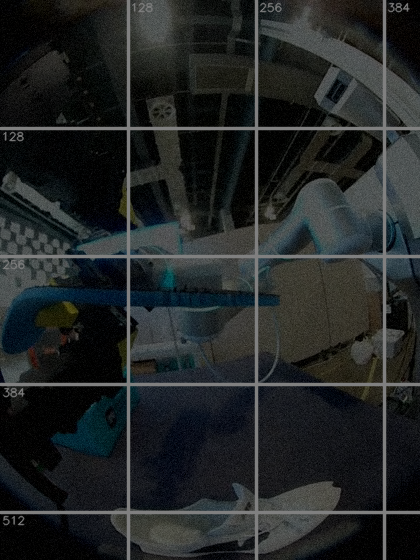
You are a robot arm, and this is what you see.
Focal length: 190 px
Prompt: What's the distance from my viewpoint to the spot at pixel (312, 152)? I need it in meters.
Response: 3.85

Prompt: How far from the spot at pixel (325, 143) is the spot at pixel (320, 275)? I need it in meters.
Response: 4.54

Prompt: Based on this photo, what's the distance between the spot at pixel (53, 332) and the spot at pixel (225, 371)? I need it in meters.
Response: 2.91

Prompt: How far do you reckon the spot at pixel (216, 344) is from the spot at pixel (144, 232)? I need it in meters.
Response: 1.52

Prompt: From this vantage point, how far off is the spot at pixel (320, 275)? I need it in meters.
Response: 2.09

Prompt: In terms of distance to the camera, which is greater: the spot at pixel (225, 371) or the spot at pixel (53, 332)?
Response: spot at pixel (53, 332)

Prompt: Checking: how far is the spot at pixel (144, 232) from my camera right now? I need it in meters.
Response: 1.52

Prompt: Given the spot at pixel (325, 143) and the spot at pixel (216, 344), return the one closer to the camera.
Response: spot at pixel (216, 344)

